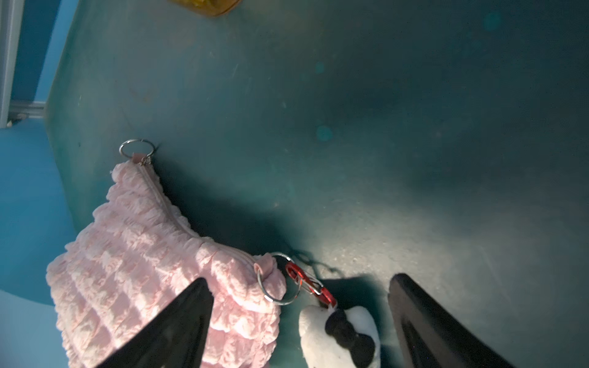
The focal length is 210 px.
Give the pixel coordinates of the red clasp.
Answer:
(309, 285)

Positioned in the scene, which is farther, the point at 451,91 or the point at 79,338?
the point at 79,338

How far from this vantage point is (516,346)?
11.9 cm

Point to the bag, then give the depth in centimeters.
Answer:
(143,261), 19.7 centimeters

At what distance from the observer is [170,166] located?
0.281 metres

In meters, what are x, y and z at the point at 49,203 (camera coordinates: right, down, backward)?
(-0.686, 0.075, -0.579)

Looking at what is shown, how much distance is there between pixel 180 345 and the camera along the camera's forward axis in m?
0.079

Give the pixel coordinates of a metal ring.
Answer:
(276, 279)

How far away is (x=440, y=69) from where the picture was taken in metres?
0.121

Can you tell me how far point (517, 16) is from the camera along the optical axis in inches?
4.04

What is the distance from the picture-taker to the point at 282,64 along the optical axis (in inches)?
6.83

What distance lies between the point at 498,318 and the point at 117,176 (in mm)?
384

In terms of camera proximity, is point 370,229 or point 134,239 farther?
point 134,239

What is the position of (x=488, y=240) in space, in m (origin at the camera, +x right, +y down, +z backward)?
(0.113, 0.035, -0.120)

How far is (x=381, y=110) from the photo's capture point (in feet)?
0.458

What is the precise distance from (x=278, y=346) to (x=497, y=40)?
0.288 meters

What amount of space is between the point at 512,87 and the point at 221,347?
0.823 feet

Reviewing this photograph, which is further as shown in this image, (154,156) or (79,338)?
(154,156)

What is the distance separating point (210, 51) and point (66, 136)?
0.553 m

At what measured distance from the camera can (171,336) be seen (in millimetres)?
73
